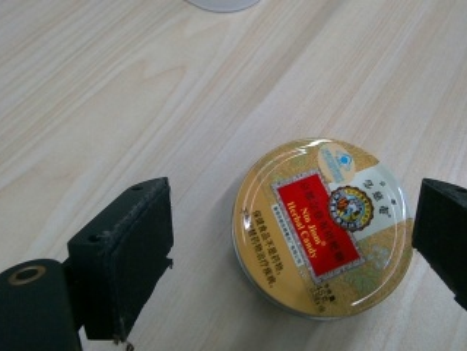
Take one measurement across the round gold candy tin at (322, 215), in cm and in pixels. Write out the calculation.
Real size ≈ 6.9 cm
Endpoints: (322, 139), (322, 318)
Apparent size = 318 − 139 = 179 px
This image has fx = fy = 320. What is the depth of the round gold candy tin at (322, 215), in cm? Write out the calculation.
Depth = focal length × real size / apparent size = 320 × 6.9 / 179 = 12.3 cm
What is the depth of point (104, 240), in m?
0.06
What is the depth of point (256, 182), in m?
0.13
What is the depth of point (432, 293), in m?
0.14
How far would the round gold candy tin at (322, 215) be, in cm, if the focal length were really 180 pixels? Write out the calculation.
Depth = focal length × real size / apparent size = 180 × 6.9 / 179 = 6.9 cm
